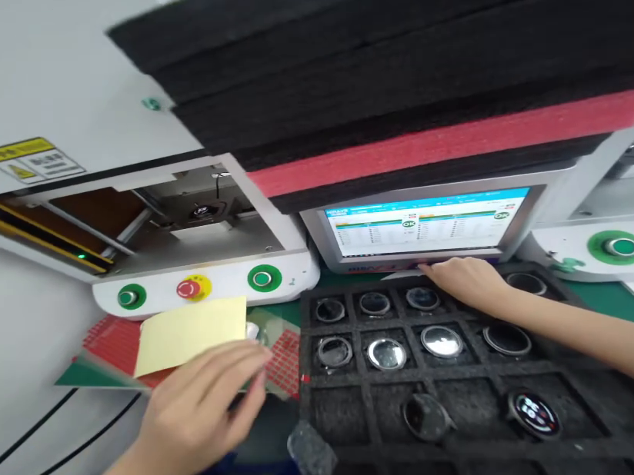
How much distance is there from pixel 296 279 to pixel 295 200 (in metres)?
0.204

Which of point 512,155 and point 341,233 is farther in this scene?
point 341,233

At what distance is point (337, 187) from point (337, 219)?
0.080m

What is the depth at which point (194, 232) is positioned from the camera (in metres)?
0.488

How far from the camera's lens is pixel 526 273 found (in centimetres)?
36.1

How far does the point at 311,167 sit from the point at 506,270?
35.5cm

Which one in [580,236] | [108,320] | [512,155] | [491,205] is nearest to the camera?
[512,155]

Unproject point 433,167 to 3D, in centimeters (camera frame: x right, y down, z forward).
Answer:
(10.7, -8.6, 22.2)

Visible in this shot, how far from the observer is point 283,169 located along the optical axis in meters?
0.209

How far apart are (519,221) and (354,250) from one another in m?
0.208

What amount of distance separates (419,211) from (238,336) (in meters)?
0.337

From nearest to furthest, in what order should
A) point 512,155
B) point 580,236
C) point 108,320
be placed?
1. point 512,155
2. point 580,236
3. point 108,320

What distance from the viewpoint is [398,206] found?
0.286m

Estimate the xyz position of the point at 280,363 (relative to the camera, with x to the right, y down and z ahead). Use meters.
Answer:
(-0.051, 0.234, 0.358)

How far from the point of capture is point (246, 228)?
1.570 feet

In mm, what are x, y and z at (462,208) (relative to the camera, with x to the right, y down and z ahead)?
(168, -45, 283)

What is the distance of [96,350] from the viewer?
17.54 inches

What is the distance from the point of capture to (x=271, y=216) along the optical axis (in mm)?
329

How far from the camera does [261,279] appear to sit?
399mm

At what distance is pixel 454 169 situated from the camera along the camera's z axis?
0.750 ft

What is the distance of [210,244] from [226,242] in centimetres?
3.1

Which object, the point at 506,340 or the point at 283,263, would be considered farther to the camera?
the point at 283,263

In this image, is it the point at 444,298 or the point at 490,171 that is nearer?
the point at 490,171
